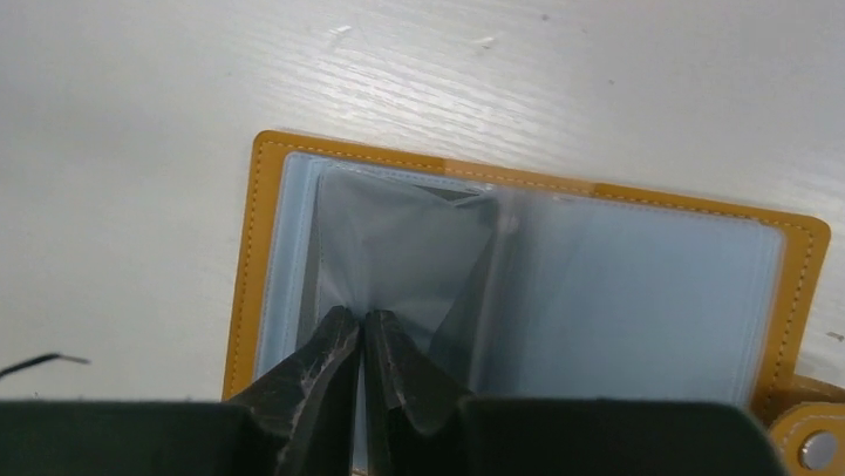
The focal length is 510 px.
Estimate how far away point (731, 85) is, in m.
0.136
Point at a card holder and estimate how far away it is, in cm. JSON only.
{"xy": [631, 291], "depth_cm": 14.4}
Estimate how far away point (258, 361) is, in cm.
16.8
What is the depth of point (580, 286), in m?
0.146
